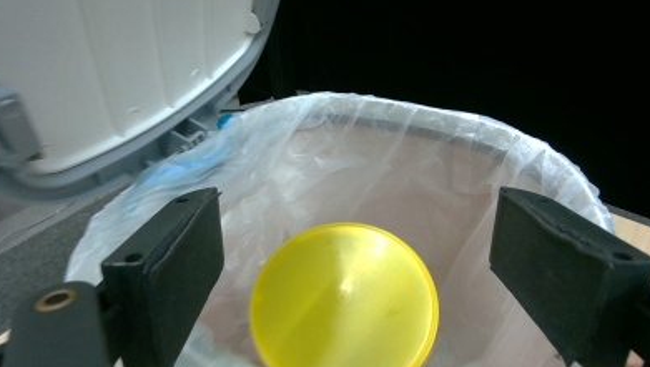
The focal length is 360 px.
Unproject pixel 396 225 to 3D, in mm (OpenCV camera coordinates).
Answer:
(58, 33, 291)

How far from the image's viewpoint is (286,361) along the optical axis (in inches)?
4.83

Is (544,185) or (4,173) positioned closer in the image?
(4,173)

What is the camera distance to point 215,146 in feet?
0.650

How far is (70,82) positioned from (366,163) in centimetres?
18.6

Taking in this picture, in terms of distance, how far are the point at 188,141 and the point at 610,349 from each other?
0.619ft

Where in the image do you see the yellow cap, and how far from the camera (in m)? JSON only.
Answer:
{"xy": [344, 301], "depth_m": 0.139}

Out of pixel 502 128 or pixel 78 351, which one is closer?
pixel 78 351

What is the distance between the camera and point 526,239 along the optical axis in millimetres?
80

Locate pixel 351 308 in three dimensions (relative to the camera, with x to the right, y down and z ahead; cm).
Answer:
(1.0, 4.7, 13.7)

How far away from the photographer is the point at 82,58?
0.446ft

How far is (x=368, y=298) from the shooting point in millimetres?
140

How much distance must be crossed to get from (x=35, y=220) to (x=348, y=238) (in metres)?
1.675

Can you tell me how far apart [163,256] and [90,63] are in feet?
0.370

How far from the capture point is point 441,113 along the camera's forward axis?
9.04 inches

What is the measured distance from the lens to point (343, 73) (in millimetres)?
842

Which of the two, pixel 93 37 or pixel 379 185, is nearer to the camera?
pixel 93 37

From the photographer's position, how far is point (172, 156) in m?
0.188
